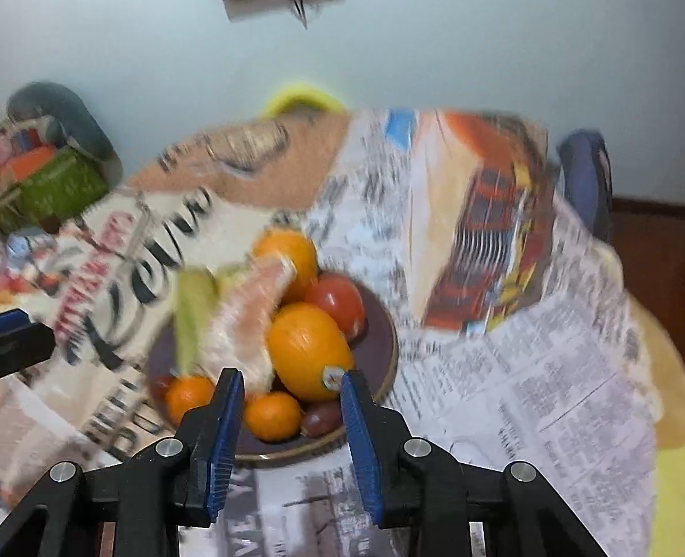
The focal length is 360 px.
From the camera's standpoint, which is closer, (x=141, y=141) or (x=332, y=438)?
(x=332, y=438)

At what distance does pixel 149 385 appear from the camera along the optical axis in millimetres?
224

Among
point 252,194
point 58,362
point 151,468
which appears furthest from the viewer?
point 252,194

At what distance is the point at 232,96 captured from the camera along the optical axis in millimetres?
1185

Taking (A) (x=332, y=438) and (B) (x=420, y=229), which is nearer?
(A) (x=332, y=438)

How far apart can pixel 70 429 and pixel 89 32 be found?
1.57 metres

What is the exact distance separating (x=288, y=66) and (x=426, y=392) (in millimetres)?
1229

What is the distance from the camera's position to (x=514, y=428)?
0.661ft

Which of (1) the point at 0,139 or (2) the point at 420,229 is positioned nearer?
(2) the point at 420,229

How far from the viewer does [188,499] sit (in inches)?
2.33

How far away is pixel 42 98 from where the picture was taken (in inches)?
37.79

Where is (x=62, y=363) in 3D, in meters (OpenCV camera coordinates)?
(-0.267, 0.082, 0.261)

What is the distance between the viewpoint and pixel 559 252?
0.32 meters

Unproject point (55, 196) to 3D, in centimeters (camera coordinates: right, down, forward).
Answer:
(-115.8, -36.0, 109.7)

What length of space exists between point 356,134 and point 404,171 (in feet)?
0.46

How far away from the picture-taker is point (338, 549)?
159mm

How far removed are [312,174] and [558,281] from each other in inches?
13.29

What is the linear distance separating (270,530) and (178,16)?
1.47 meters

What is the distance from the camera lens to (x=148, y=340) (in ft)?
0.94

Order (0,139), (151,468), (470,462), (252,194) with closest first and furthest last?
(151,468)
(470,462)
(252,194)
(0,139)

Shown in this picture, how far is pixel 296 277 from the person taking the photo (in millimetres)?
264

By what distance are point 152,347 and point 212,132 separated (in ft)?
1.42

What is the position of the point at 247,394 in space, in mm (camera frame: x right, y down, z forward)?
(-55, 69, 200)
